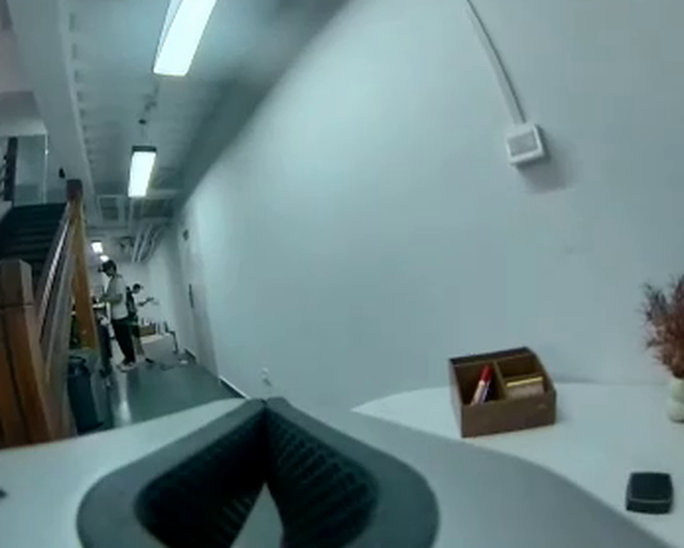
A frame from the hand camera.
camera distance: the spot at (336, 261) less than the spot at (434, 267)?
[a] Yes
[b] No
b
Is the separation between the wooden box seen at (501, 391) and the camera under 50 cm?
[a] No
[b] Yes
a
Depth estimate for the spot at (371, 407), please.
[a] 79.5 cm
[b] 38.9 cm
[c] 9.3 cm
[d] 19.0 cm
a
Depth-wise, the spot at (180, 164) or the spot at (367, 105): which comes first?
[a] the spot at (180, 164)
[b] the spot at (367, 105)
b
Say how far the spot at (426, 377) is from the wooden box seen at (501, 391).
[a] 46.2 cm
[b] 100.2 cm
a
Tell me how far into the scene the spot at (426, 377) sits, measured from the camera.
[a] 251.9 cm
[b] 163.5 cm
[c] 106.1 cm
c
